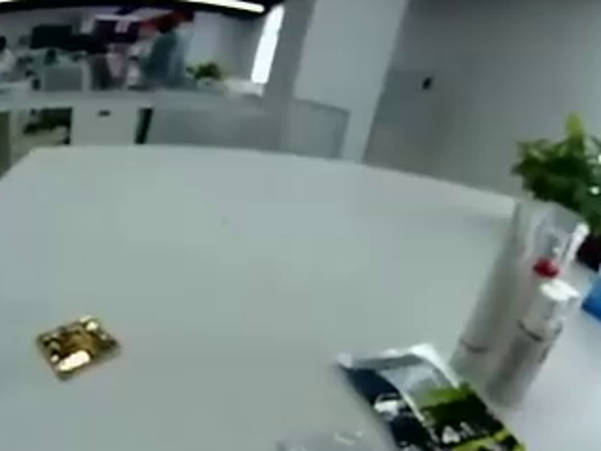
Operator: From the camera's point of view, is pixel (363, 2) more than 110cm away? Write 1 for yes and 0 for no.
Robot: 1
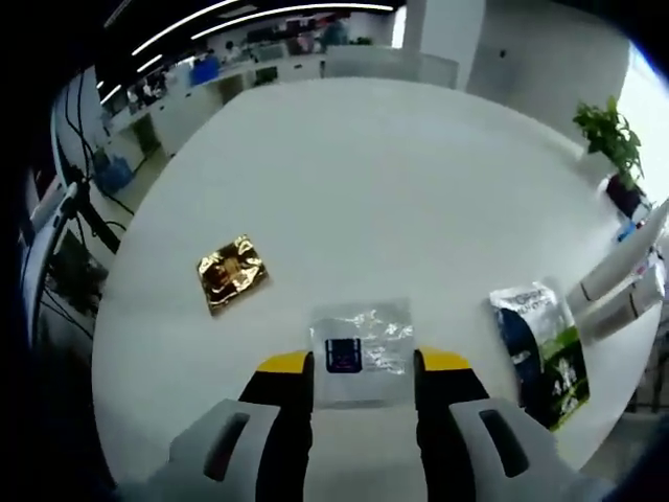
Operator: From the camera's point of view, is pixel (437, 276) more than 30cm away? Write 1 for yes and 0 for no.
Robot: 0
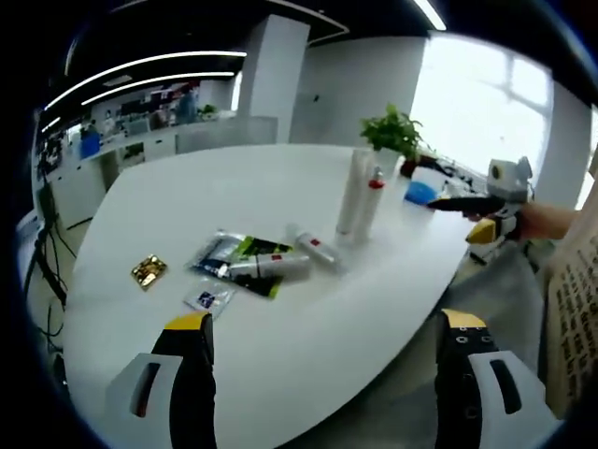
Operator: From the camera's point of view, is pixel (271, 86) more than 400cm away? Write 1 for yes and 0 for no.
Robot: 0
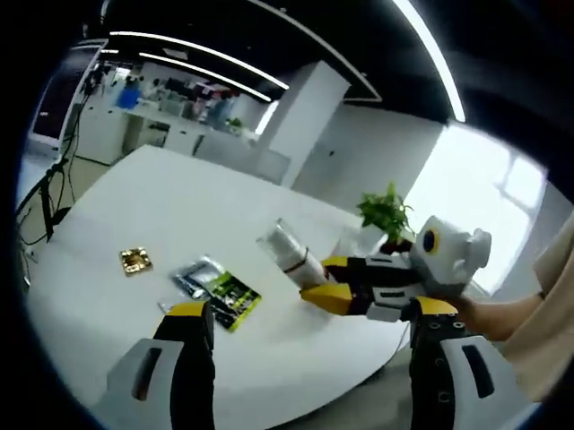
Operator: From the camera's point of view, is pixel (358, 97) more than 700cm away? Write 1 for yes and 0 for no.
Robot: 0
